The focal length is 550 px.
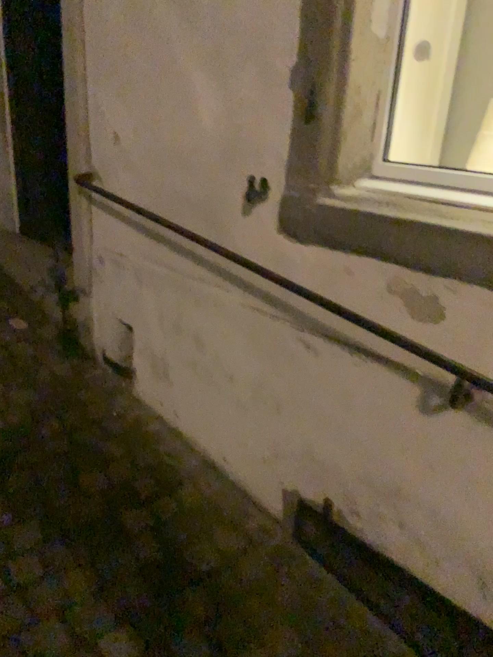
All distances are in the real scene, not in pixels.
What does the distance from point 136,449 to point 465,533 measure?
1101 millimetres

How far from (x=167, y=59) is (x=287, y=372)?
101cm

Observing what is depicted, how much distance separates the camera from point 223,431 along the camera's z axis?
5.94 ft

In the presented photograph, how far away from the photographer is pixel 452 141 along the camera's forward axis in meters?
2.02

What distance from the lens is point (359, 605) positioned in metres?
1.48

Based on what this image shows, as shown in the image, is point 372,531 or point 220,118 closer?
point 372,531

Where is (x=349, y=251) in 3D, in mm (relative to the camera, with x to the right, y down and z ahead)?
(253, -170, 1343)

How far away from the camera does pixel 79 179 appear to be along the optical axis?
2.16m

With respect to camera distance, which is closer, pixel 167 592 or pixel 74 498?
pixel 167 592

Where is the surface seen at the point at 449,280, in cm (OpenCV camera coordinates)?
(43, -9, 116)

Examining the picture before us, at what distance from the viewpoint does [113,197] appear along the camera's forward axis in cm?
206

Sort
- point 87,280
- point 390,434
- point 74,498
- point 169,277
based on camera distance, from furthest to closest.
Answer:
point 87,280
point 169,277
point 74,498
point 390,434

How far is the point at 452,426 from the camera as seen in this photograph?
3.93 feet

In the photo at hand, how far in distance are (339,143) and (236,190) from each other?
0.36m

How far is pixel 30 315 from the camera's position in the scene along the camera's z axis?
2400 mm

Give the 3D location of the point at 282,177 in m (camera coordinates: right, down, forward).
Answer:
(0.10, -0.38, 1.45)

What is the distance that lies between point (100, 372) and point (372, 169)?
140 centimetres

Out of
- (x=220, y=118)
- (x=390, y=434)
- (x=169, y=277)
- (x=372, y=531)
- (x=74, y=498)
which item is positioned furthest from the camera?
(x=169, y=277)

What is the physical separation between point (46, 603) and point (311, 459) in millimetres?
763

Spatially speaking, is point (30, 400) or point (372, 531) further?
point (30, 400)

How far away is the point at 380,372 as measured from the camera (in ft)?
4.34

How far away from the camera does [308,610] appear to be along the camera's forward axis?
1456 millimetres

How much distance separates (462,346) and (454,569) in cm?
53
